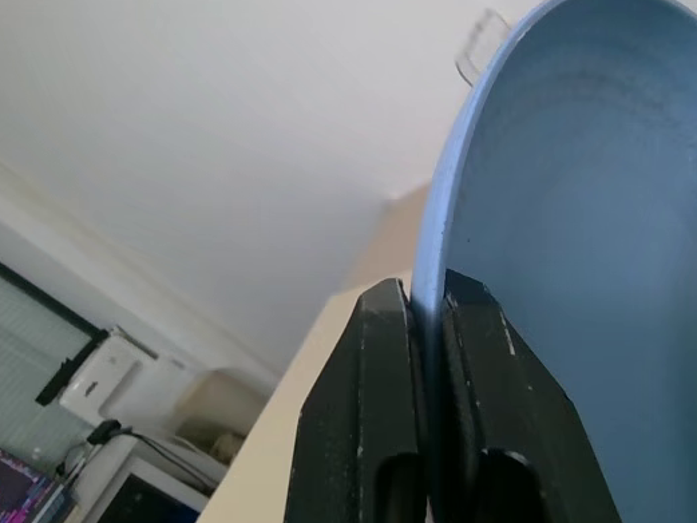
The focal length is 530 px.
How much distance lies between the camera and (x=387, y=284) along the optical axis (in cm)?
8.7

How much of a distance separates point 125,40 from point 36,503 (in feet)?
3.71

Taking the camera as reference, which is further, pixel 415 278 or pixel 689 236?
pixel 689 236

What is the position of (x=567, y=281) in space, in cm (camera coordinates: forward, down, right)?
(14.2, 0.5, 6.0)

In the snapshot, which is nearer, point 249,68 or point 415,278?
point 415,278

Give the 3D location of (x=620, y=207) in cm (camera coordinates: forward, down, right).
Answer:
(15.7, -1.6, 8.2)

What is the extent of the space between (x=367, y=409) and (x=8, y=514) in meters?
1.58

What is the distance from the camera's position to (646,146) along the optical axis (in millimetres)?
160

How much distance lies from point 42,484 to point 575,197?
154.7cm

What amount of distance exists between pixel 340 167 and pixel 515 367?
815mm

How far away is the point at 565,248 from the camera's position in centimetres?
14.3

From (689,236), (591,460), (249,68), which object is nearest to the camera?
(591,460)

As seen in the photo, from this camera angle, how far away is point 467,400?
0.209 feet

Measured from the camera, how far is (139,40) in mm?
831

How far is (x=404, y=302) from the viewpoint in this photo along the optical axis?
8.1 cm

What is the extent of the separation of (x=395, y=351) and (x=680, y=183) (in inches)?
5.75

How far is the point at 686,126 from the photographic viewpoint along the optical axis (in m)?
0.16

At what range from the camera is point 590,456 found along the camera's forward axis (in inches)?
2.41

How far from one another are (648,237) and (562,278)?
0.04 m

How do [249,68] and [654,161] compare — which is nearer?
[654,161]

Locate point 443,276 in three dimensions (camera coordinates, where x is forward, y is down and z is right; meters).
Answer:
(0.078, 0.002, 0.014)

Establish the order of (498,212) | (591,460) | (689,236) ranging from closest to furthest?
(591,460)
(498,212)
(689,236)

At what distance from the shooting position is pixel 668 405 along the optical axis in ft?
0.51
